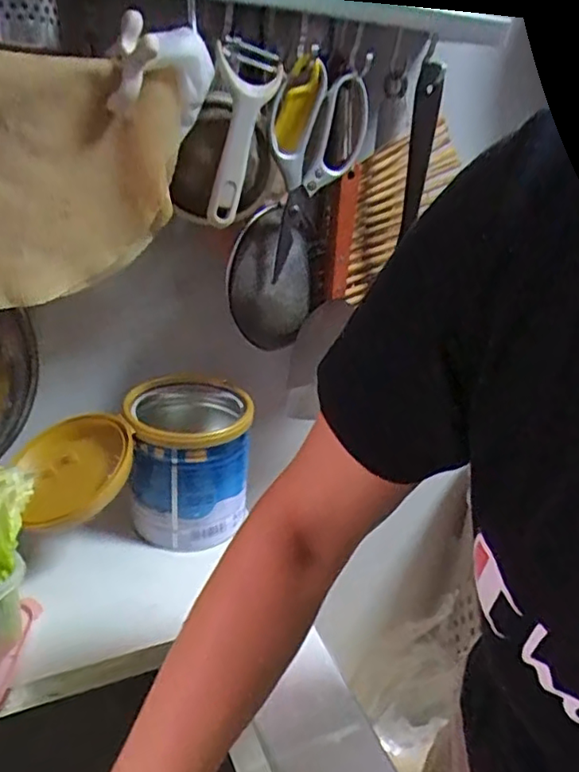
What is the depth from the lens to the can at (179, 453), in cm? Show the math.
Edge pixels: (187, 376), (187, 552)
Real size parallel to the image plane: about 19.0 cm
Size in the image = 552 - 376 = 176 px
Focal length: about 610 px
Distance = focal length * real size / size in the image = 610 * 19.0 / 176 = 65.9 cm
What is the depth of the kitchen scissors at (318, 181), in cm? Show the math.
Edge pixels: (355, 71), (272, 282)
Real size parallel to the image plane: about 21.0 cm
Size in the image = sqrt((355 - 272)^2 + (282 - 71)^2) = 227 px
Distance = focal length * real size / size in the image = 610 * 21.0 / 227 = 56.4 cm
